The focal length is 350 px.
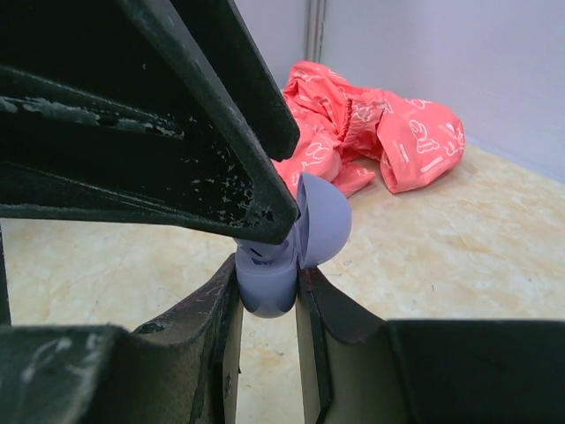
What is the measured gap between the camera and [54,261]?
0.374m

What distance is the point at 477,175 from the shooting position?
0.536 m

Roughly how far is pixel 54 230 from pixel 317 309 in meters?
0.432

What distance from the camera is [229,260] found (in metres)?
0.137

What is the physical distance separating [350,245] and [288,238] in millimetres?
300

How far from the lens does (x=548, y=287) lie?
0.360 metres

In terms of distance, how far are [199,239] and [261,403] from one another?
7.88 inches

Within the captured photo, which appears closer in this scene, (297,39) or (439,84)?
(439,84)

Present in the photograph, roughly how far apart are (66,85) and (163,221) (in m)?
0.033

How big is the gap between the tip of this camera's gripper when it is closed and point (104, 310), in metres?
0.253

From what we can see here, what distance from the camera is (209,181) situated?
0.248 feet

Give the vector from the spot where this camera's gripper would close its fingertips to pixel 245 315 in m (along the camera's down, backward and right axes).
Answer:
(0.075, -0.177, -0.031)

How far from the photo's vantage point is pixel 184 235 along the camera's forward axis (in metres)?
0.411

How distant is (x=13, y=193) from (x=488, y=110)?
0.685m

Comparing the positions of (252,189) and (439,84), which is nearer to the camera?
(252,189)

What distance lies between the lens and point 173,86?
0.202 ft

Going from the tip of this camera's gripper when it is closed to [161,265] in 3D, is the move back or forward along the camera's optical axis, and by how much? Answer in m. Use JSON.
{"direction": "forward", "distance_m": 0.225}

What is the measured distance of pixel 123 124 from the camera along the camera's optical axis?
65 millimetres

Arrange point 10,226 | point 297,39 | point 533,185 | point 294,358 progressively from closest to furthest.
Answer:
point 294,358 → point 10,226 → point 533,185 → point 297,39

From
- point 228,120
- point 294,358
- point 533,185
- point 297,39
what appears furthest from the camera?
point 297,39

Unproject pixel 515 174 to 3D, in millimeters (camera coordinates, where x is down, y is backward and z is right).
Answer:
(-64, -541, 368)

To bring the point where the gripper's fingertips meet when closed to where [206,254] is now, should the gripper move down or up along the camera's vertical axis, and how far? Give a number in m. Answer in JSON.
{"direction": "down", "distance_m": 0.025}

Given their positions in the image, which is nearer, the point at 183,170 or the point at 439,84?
the point at 183,170

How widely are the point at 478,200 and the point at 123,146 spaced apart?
1.687ft

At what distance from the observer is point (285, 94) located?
556mm

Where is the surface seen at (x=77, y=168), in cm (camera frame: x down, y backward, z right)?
(-1.0, -7.2, -4.3)

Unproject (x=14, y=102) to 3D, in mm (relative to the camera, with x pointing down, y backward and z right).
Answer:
(-20, -61, -48)
